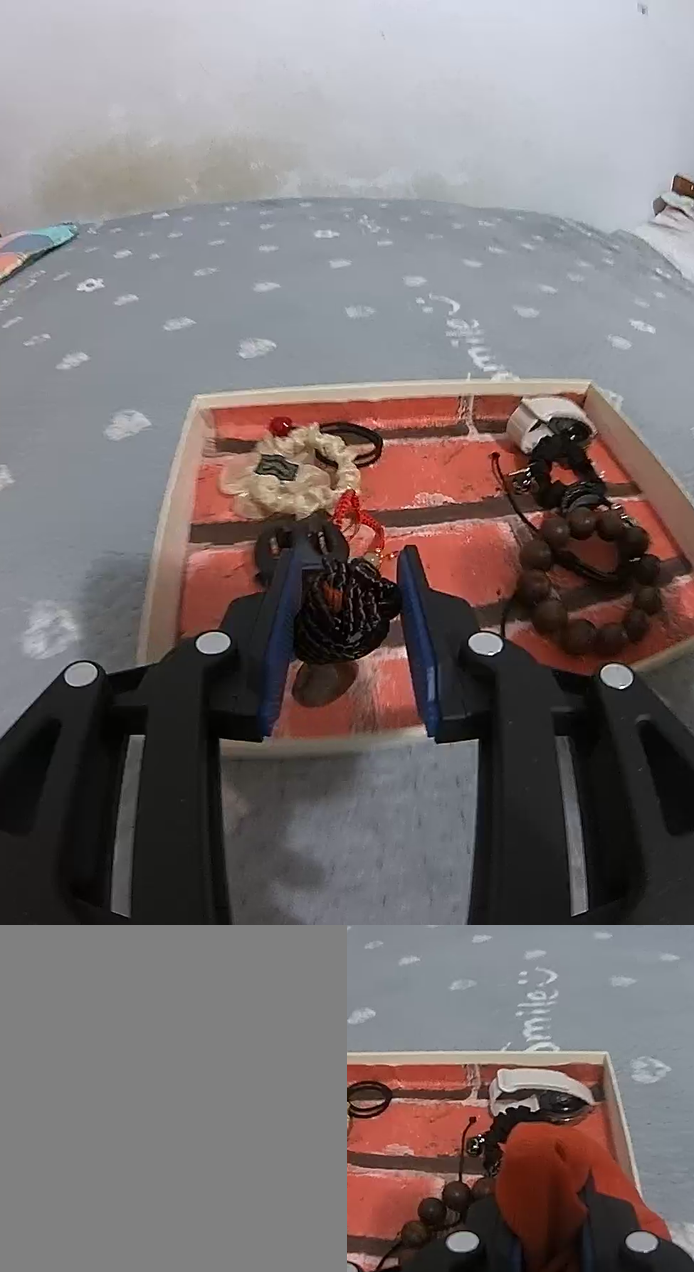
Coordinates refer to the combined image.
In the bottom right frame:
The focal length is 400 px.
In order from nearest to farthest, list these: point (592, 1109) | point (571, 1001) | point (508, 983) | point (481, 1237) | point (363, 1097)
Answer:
point (481, 1237) < point (592, 1109) < point (363, 1097) < point (571, 1001) < point (508, 983)

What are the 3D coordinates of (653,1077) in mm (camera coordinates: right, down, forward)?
(124, -18, 358)

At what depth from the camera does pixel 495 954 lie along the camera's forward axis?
24.50 inches

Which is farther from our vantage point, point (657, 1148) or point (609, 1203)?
point (657, 1148)

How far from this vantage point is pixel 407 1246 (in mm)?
231

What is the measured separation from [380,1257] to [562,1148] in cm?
18.9

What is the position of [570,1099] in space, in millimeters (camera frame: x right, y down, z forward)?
(41, 1, 326)

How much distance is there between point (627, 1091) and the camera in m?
0.346

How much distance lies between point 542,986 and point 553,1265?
475mm

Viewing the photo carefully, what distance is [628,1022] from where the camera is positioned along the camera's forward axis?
1.439 ft

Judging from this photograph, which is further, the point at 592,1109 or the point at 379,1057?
the point at 379,1057

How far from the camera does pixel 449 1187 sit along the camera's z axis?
0.248 m

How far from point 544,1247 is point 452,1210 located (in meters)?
0.172

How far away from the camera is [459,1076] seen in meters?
0.361

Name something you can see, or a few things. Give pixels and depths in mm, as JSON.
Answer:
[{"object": "red cloth pouch", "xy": [555, 1188], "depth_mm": 93}]

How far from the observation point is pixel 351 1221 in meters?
0.251

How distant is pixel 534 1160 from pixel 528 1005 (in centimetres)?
40.6

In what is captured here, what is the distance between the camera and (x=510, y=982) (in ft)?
1.764
